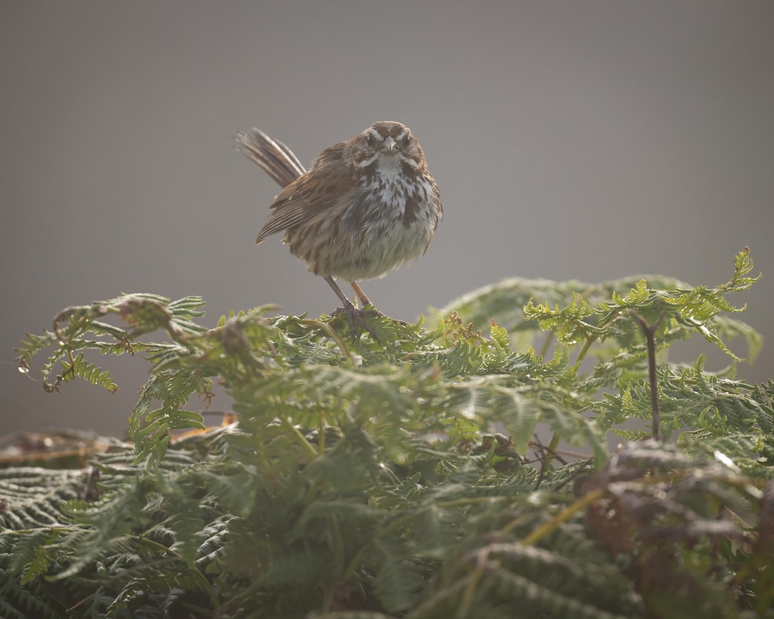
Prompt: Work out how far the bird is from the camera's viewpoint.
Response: 50.3 cm

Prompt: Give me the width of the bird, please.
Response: 8.9 cm

